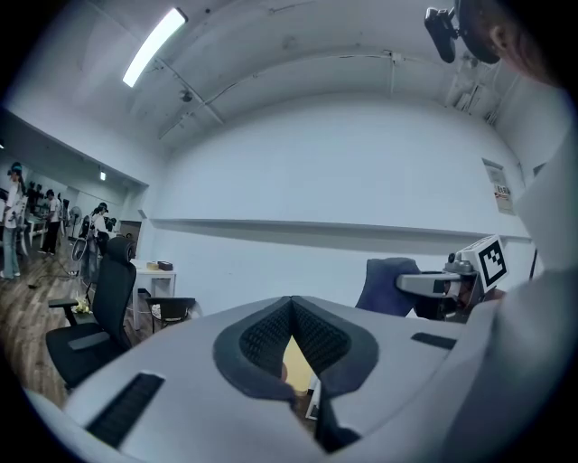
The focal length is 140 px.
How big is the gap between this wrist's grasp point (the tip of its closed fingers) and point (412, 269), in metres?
0.205

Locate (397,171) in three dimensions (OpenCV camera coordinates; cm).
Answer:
(77.9, -43.5, 77.9)

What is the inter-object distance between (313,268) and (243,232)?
0.717 m

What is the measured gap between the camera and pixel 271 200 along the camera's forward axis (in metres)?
1.036

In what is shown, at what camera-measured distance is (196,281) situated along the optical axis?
1.320 metres

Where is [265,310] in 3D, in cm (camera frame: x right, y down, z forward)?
(-1.7, 5.5, 8.6)

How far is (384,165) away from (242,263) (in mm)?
1405

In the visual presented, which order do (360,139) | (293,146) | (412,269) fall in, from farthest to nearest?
(293,146) → (360,139) → (412,269)

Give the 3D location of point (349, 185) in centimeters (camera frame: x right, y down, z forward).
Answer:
(41.8, -31.8, 86.8)

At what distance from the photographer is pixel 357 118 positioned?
0.974m

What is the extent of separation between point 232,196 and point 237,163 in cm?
40.4

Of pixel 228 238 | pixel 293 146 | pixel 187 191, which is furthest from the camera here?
pixel 187 191

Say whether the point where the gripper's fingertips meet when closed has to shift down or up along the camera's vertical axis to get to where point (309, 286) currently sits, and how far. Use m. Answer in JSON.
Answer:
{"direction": "down", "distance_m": 0.353}

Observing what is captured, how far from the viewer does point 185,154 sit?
1.825 meters

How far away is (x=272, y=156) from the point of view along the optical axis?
1146 millimetres

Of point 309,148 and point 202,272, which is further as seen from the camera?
point 202,272

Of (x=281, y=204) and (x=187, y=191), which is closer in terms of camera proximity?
(x=281, y=204)

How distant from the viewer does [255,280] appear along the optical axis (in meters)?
1.112

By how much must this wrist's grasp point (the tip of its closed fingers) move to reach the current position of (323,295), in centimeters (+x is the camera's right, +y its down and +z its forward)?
(24.2, 40.9, 81.2)

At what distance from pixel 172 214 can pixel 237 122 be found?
1.543 metres

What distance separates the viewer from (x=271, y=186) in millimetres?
1068

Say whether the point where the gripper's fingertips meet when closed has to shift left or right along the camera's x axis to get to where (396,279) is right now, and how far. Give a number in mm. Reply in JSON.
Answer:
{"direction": "right", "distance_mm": 159}

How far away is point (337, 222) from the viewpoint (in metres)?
0.845

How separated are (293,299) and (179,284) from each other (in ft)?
6.653

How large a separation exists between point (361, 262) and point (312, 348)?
0.963 metres

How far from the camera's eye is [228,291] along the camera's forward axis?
1172mm

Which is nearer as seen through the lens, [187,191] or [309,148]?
[309,148]
